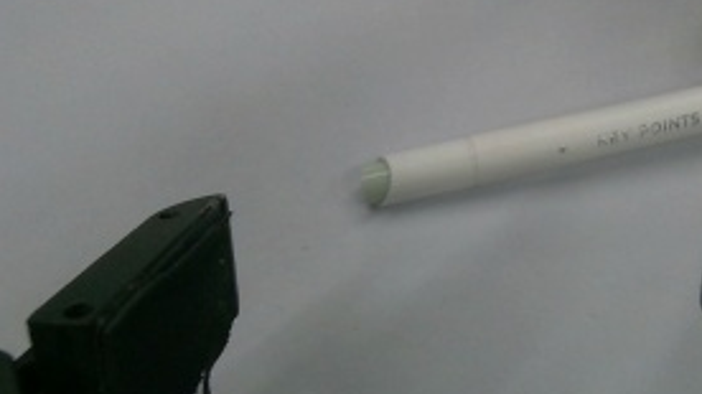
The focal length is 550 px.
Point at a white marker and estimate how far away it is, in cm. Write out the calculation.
Location: (492, 156)
Opposite edges: (601, 110), (611, 154)
Span in the image = sqrt((611 - 601)^2 + (154 - 110)^2) = 45 px
Actual span ≈ 1.2 cm
Depth = focal length * actual span / span in the image = 550 * 1.2 / 45 = 14.7 cm
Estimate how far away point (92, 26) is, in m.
0.172
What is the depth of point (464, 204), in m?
0.146
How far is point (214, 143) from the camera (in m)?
0.153
